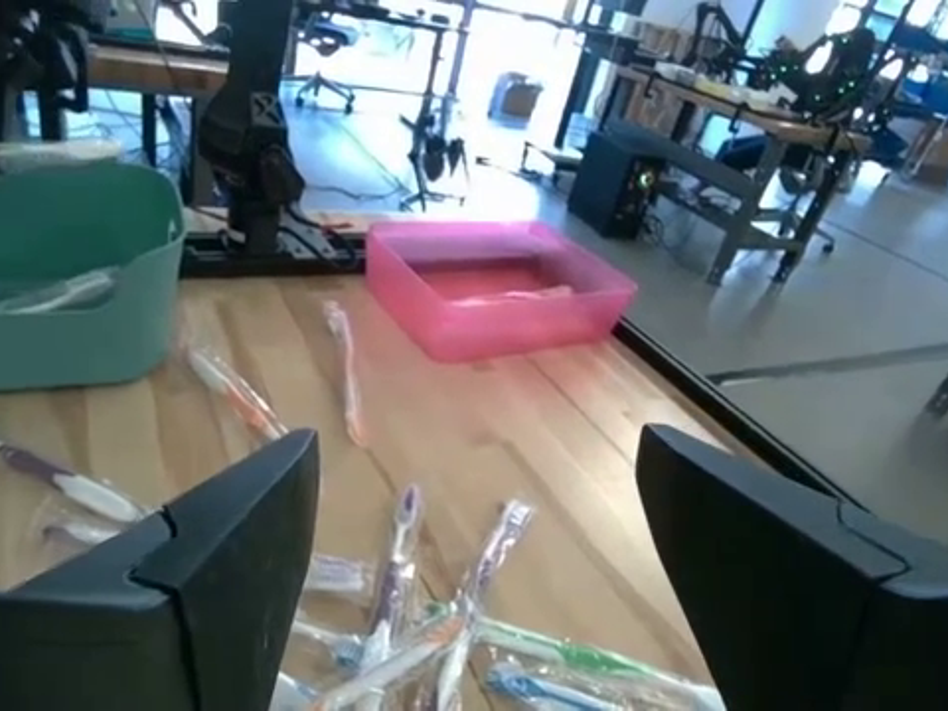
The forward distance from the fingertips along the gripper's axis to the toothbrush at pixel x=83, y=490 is 0.238 metres.
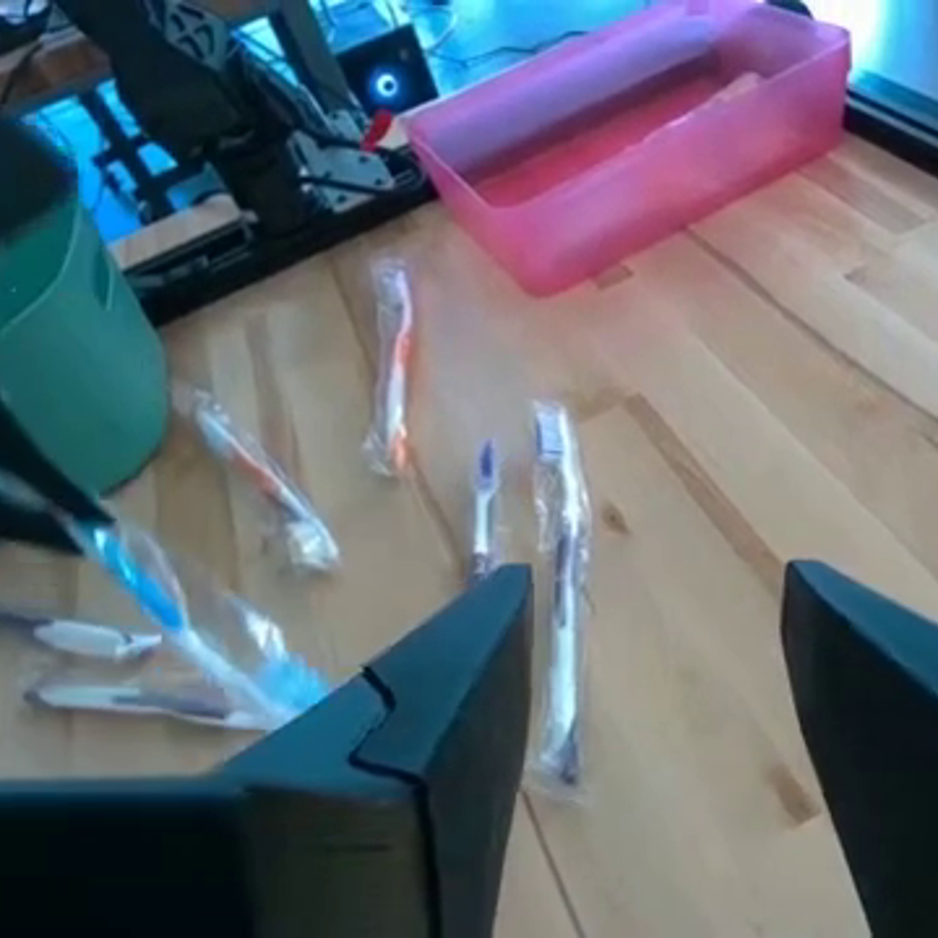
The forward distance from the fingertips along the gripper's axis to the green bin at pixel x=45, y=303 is 0.324 metres.
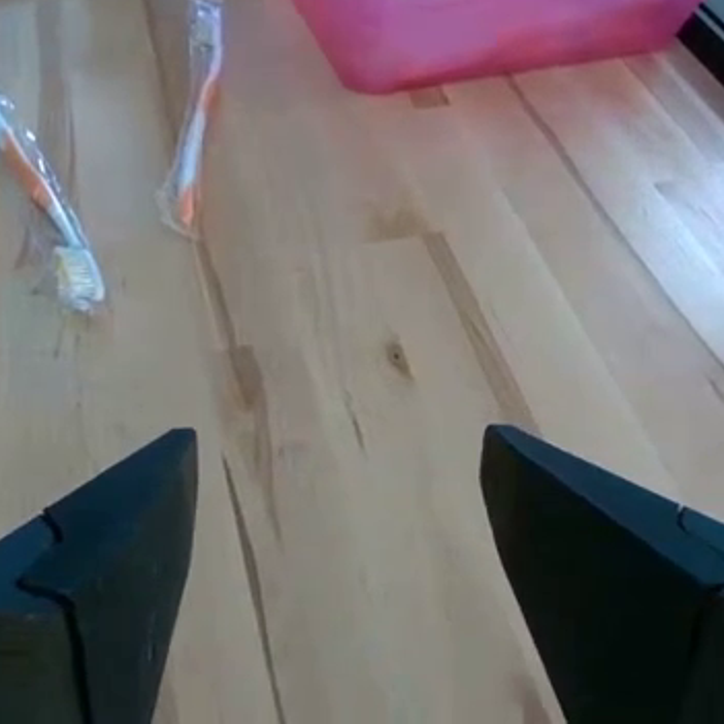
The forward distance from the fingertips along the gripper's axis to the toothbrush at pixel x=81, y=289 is 0.192 metres.
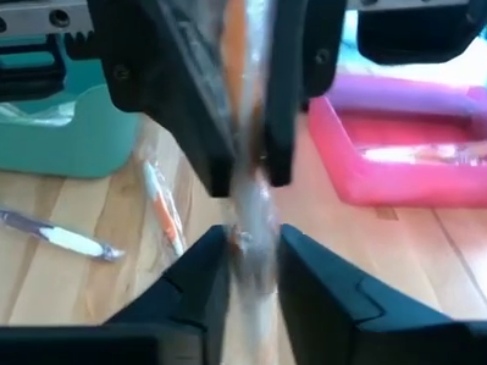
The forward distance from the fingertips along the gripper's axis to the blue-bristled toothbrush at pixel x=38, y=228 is 0.215 metres.
